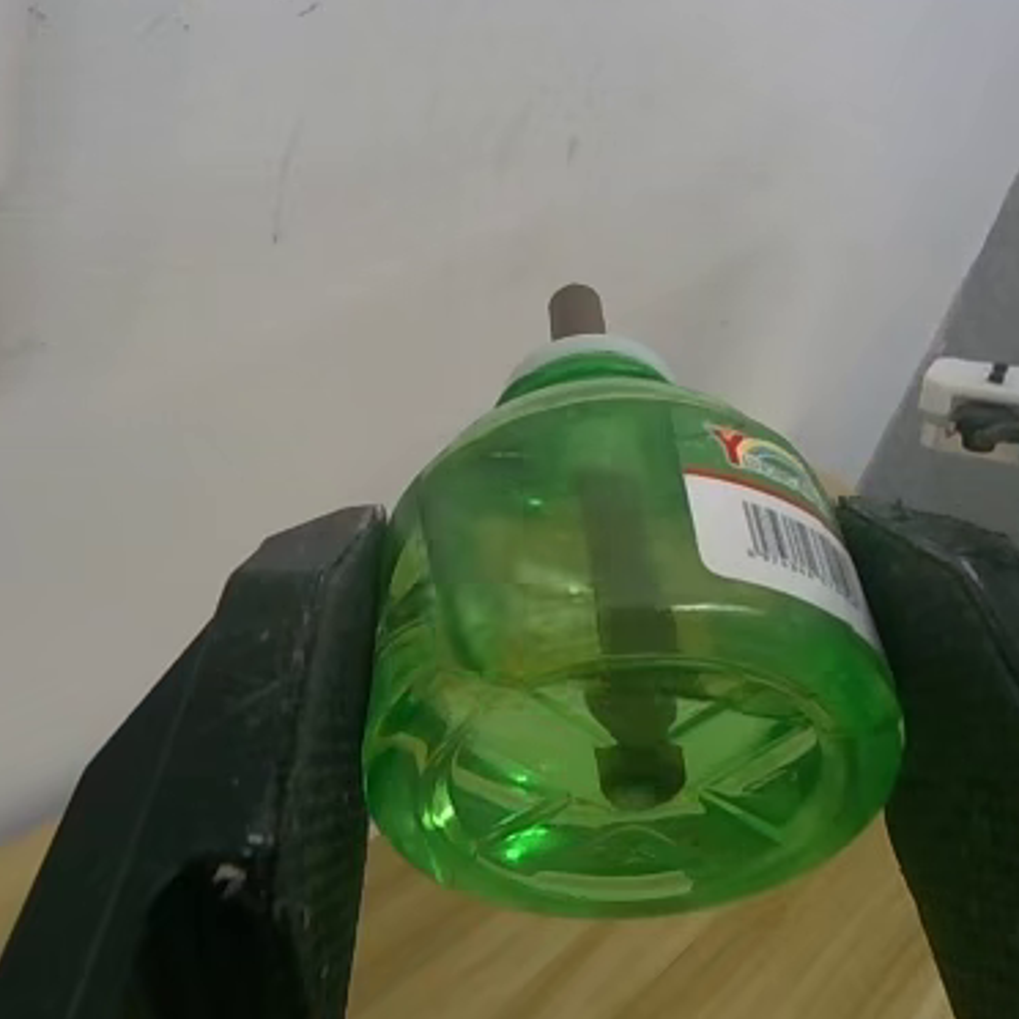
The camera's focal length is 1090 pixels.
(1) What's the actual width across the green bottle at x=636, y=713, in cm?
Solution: 4.6 centimetres
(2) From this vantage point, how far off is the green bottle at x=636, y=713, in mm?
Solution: 77 millimetres
